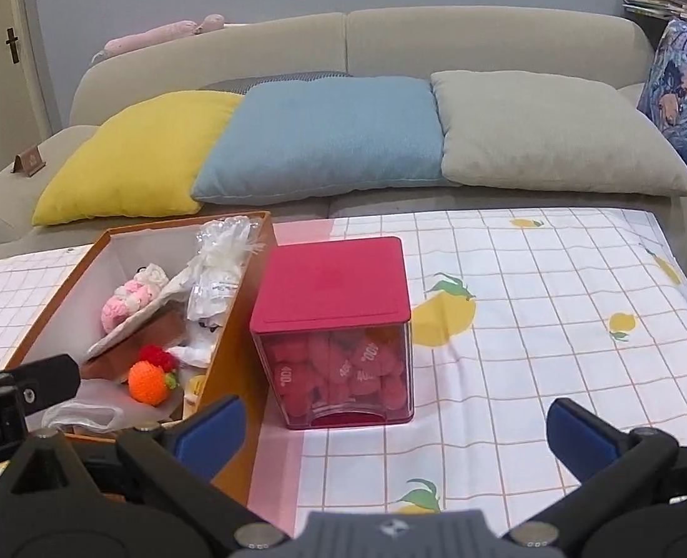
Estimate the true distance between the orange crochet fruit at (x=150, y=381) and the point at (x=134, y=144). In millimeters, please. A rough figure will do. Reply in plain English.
Roughly 625mm.
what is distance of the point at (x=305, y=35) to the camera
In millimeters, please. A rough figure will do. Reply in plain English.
I'd estimate 1262mm.
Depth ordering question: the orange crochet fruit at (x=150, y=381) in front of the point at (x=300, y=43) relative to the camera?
Yes.
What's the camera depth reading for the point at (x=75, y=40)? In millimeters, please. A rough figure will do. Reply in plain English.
About 1432mm.
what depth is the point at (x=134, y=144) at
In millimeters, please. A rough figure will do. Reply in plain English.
Roughly 839mm from the viewpoint.
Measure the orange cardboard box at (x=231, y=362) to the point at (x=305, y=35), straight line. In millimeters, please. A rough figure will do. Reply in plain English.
About 1207mm, straight-line.
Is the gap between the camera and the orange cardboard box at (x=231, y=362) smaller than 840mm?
Yes.
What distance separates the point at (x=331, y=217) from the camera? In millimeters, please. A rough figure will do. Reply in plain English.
Close to 768mm.
